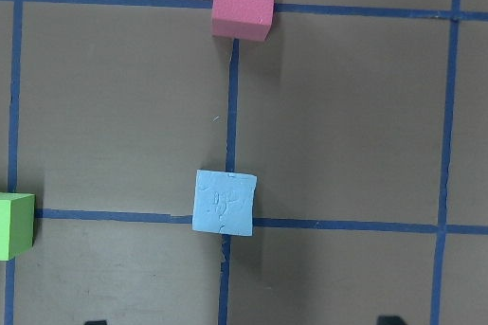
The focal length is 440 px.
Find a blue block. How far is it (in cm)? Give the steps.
Pixel: (223, 192)
Edge pixels: (221, 233), (227, 172)
Span in the image = √((227 - 221)² + (233 - 172)²) = 61 px
Physical span ≈ 6.0 cm
Depth = focal length · physical span / span in the image = 440 · 6.0 / 61 = 43.3 cm
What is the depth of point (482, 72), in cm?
48.4
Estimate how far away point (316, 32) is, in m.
0.482
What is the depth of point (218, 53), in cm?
48.3
